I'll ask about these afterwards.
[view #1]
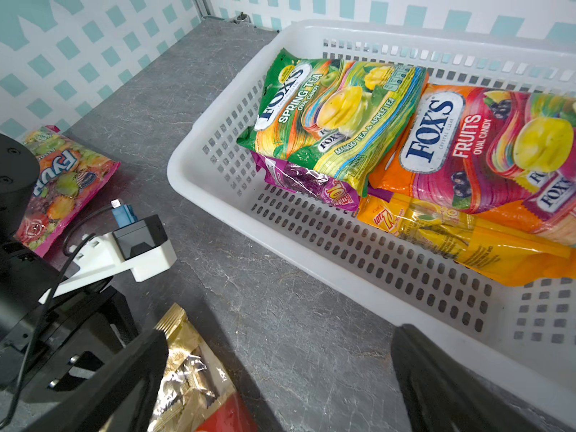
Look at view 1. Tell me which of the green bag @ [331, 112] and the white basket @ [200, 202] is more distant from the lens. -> The green bag
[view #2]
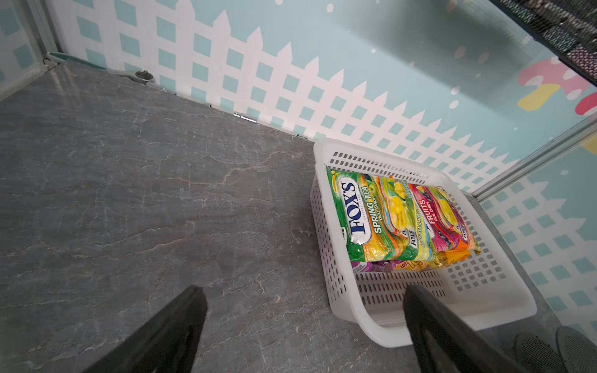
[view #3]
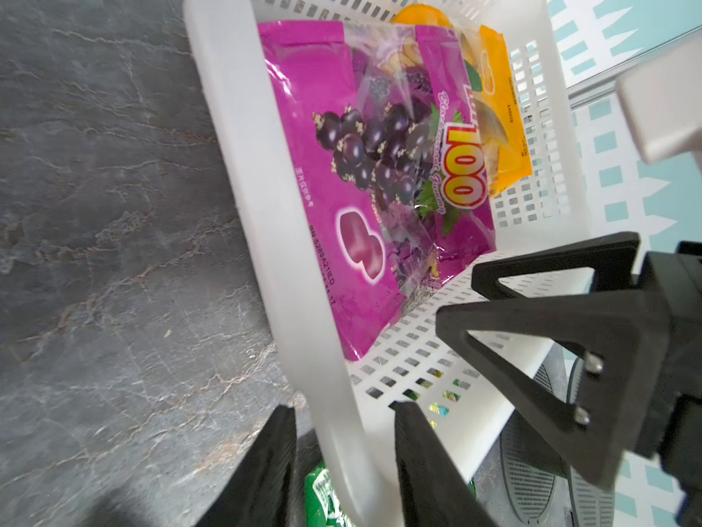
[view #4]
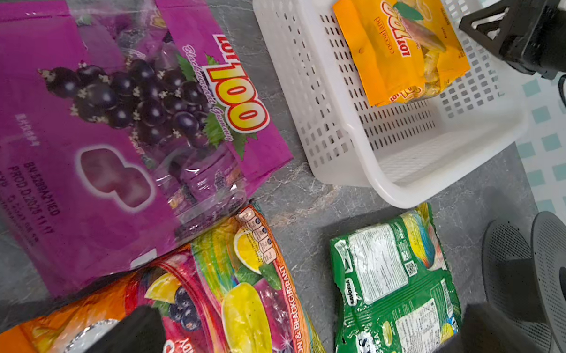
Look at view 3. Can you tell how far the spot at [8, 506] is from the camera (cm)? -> Approx. 10.4 cm
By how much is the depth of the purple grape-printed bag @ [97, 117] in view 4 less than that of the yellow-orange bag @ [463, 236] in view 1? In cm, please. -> 3.8 cm
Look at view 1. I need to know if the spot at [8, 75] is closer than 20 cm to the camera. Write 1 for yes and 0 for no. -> 0
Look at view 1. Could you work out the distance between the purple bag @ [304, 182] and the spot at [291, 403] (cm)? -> Approx. 19.3 cm
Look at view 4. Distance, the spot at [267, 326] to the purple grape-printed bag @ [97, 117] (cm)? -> Approx. 16.3 cm
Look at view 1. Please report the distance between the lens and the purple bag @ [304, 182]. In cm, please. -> Approx. 25.9 cm
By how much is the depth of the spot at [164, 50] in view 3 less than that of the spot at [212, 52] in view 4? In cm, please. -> 6.5 cm
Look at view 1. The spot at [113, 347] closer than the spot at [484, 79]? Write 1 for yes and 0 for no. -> 1
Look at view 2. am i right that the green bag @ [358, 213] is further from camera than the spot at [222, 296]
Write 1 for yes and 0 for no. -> 1
